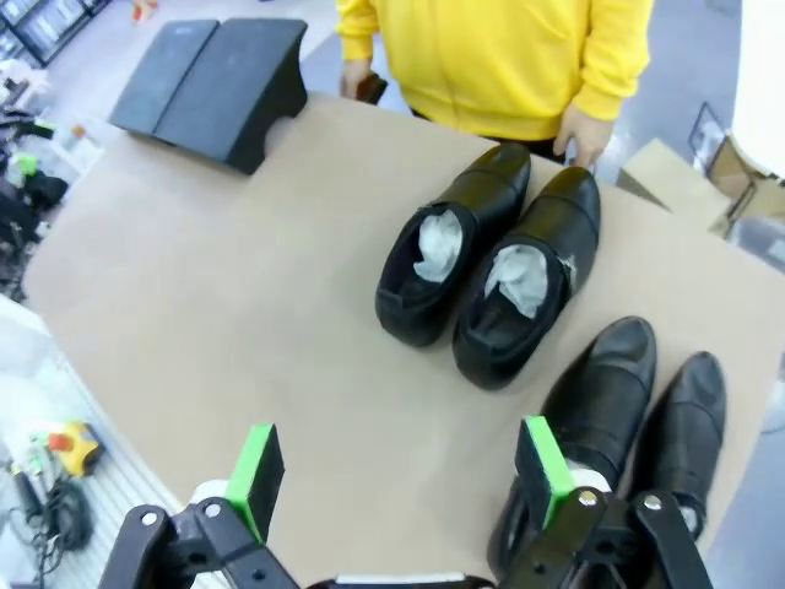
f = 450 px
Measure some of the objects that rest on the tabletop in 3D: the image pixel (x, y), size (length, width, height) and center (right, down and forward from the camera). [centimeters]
- black leather shoe: [492, 342]; [26.5, 8.6, 9.8]; [14.5, -3.1, 41.2] cm

